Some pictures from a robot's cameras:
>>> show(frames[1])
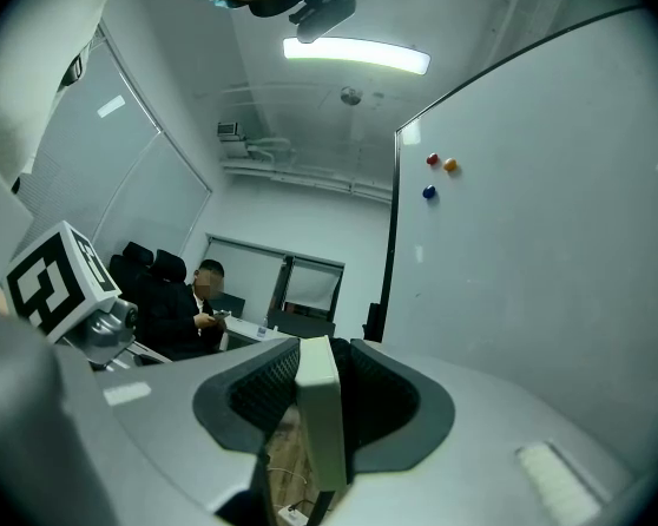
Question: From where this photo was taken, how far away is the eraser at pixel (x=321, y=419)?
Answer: 0.08 meters.

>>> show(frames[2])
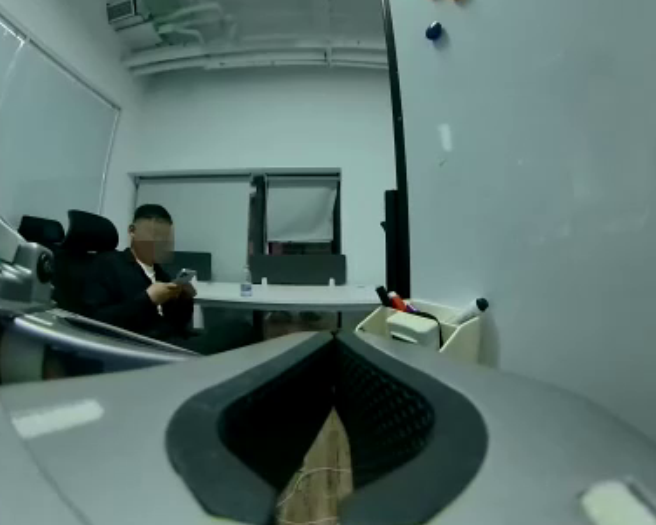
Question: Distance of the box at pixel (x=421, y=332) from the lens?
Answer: 0.24 meters.

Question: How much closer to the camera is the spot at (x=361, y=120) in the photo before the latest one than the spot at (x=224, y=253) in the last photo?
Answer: 0.60 meters.

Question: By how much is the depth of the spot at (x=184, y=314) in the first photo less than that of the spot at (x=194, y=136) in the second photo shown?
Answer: 1.31 meters.

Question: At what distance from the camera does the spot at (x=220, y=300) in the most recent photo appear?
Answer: 1.60 meters.

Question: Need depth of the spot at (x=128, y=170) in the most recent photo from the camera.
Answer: 2.17 meters.

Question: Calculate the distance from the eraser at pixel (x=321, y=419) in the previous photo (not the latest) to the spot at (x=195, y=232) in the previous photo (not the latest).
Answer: 2.89 meters.

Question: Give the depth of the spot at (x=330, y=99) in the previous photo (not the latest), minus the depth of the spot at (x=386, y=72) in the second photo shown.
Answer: -0.57 meters.

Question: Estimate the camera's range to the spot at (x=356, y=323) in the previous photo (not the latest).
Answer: 2.12 meters.

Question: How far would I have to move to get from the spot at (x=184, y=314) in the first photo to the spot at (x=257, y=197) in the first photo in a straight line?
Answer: 2.16 meters.

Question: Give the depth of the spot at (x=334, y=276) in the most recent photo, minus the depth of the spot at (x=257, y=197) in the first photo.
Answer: -0.38 meters.

